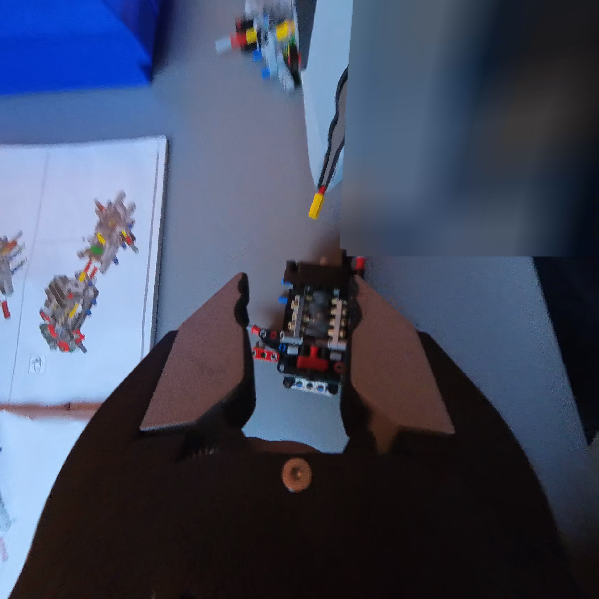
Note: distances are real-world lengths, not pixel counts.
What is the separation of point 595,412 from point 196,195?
41.4 cm

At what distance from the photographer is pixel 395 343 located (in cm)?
8.7

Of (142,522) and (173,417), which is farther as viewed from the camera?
(173,417)

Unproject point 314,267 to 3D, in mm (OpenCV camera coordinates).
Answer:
(10, -22, 173)

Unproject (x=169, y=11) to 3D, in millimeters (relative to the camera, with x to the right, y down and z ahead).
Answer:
(-147, -324, 283)

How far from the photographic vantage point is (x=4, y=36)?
0.218 meters

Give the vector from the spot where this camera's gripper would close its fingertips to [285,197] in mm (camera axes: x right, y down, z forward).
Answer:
(-13, -80, 83)

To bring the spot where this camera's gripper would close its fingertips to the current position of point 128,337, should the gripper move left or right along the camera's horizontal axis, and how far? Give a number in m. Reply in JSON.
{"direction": "left", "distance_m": 0.149}

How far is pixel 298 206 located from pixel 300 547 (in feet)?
0.753

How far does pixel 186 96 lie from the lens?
26.2cm

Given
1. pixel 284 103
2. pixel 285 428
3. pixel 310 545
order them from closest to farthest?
pixel 310 545 < pixel 285 428 < pixel 284 103

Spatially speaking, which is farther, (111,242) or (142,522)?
(111,242)

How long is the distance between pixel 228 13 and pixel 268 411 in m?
0.416

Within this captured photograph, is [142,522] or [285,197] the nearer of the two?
[142,522]

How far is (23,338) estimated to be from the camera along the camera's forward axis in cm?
22.5

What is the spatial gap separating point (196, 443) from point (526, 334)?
24.8cm

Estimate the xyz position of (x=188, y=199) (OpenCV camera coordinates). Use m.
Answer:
(-0.107, -0.096, 0.242)

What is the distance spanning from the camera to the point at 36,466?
0.198m

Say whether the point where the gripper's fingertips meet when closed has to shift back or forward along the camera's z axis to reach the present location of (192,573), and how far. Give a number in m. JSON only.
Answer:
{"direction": "back", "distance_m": 0.114}

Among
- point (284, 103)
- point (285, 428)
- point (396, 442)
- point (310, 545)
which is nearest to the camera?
point (310, 545)

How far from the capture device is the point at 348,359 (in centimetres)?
8.1

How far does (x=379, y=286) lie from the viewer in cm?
21.5

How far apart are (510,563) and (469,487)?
0.012m

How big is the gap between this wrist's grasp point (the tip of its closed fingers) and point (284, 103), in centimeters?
20.8

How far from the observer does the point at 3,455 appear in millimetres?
202

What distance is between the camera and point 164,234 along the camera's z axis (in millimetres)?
238

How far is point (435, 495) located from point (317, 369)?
134 mm
